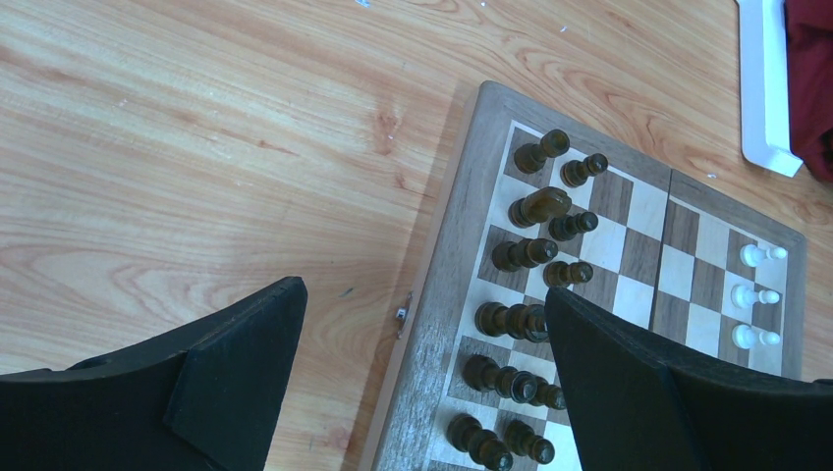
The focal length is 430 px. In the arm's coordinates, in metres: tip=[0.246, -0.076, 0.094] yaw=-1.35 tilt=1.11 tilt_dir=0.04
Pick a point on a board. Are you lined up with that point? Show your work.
Board: pixel (660, 249)
Going straight down, the gripper lands at: (369, 303)
Gap right in the picture ≈ 0.179 m
Gap up in the picture ≈ 0.040 m
Picture right, in the arm's axes = (cos(yaw), sin(yaw)) = (cos(-1.35), sin(-1.35)) = (0.219, -0.976)
Picture up, in the arm's axes = (-sin(yaw), cos(yaw)) = (0.976, 0.219)
Move = gap right × picture right + gap up × picture up = 0.179 × (0.219, -0.976) + 0.040 × (0.976, 0.219) = (0.078, -0.166) m
Goal = tip + move = (0.246, -0.076) + (0.078, -0.166) = (0.324, -0.242) m
Distance to move = √(0.078² + (-0.166)²) = 0.183 m
Lined up (within 0.02 m)? 0.183 ≥ 0.02, so no
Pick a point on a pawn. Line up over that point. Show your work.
Pawn: pixel (580, 169)
Going straight down, the gripper lands at: (369, 303)
Gap right in the picture ≈ 0.105 m
Gap up in the picture ≈ 0.077 m
Picture right, in the arm's axes = (cos(yaw), sin(yaw)) = (cos(-1.35), sin(-1.35)) = (0.219, -0.976)
Picture up, in the arm's axes = (-sin(yaw), cos(yaw)) = (0.976, 0.219)
Move = gap right × picture right + gap up × picture up = 0.105 × (0.219, -0.976) + 0.077 × (0.976, 0.219) = (0.098, -0.086) m
Goal = tip + move = (0.246, -0.076) + (0.098, -0.086) = (0.344, -0.162) m
Distance to move = √(0.098² + (-0.086)²) = 0.130 m
Lined up before the move (within 0.02 m)? 0.130 ≥ 0.02, so no
